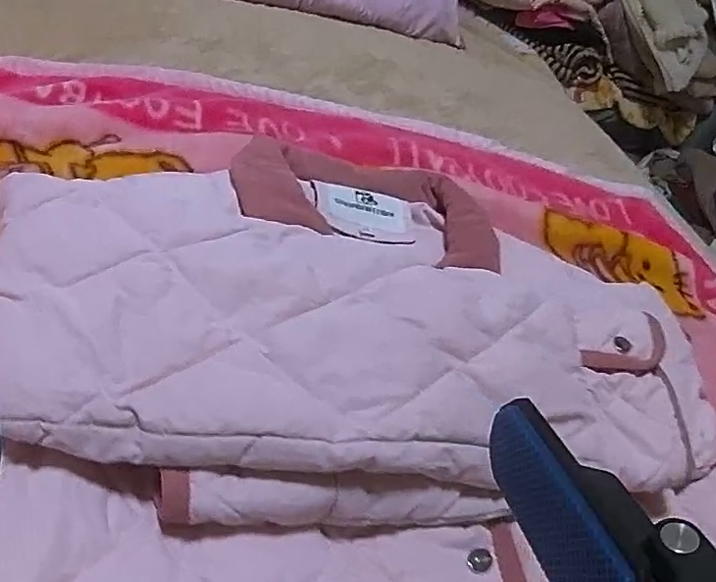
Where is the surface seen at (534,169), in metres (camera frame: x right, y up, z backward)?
(0.243, 0.159, -0.787)

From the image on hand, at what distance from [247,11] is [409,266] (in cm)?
83.0

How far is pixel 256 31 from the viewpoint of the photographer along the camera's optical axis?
91.8cm

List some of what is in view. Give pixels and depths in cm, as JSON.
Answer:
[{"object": "pale pink quilted jacket", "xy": [243, 326], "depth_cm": 29.0}]

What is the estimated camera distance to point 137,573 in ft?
0.706

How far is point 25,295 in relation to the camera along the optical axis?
10.18 inches

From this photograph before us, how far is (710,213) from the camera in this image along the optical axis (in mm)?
1528

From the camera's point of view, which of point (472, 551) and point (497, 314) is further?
point (497, 314)

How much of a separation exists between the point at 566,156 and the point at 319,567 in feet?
2.704

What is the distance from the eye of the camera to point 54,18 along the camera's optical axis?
0.739m

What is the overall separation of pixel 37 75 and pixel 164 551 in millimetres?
521

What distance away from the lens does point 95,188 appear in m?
0.336

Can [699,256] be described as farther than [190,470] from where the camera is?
Yes

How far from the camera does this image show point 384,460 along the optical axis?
257mm

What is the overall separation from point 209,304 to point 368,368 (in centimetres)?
8.4

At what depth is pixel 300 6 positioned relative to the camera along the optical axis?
1094 mm

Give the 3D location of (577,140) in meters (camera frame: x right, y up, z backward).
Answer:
(0.400, 0.256, -1.009)

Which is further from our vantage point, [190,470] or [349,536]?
[349,536]
